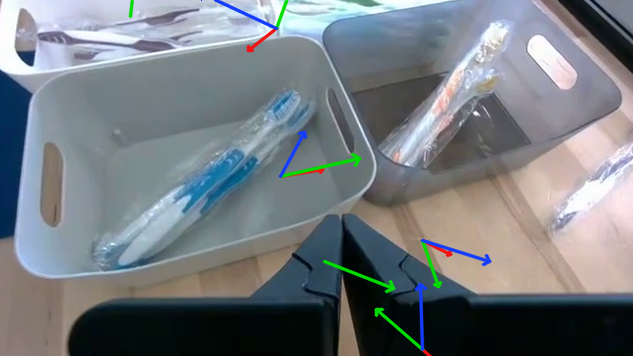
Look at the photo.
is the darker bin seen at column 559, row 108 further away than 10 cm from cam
yep
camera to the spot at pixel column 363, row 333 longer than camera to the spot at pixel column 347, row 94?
nope
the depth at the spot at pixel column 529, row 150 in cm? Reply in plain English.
25.2 cm, roughly.
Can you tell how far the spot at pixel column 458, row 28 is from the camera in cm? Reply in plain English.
It's about 29.8 cm away.
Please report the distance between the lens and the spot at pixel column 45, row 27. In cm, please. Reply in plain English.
27.2 cm, roughly.
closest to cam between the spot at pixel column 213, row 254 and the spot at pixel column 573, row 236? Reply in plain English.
The spot at pixel column 213, row 254 is closest.
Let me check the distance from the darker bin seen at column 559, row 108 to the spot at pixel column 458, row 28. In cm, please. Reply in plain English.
Estimated: 11.0 cm.
